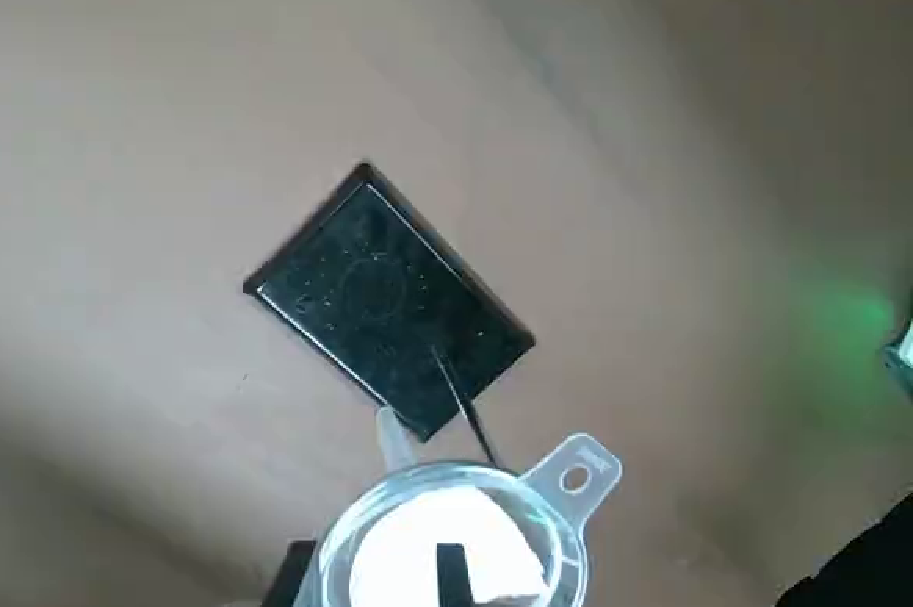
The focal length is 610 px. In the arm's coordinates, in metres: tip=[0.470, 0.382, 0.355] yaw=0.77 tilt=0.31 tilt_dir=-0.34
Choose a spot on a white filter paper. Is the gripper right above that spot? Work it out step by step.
White filter paper: pixel (393, 598)
Where the gripper would land: (374, 521)
Gap right in the image: about 0.005 m
Gap up in the image: about -0.023 m
Image right, in the arm's axes = (cos(yaw), sin(yaw)) = (cos(0.77), sin(0.77)) = (0.718, 0.696)
Image up, in the arm's axes = (-sin(yaw), cos(yaw)) = (-0.696, 0.718)
Move = gap right * image right + gap up * image up = 0.005 * (0.718, 0.696) + (-0.023) * (-0.696, 0.718) = (0.020, -0.013) m
Target = tip + move = (0.470, 0.382) + (0.020, -0.013) = (0.490, 0.369) m
Length of the move = sqrt(0.020^2 + (-0.013)^2) = 0.024 m
Lined up (within 0.02 m)? 0.024 >= 0.02, so no
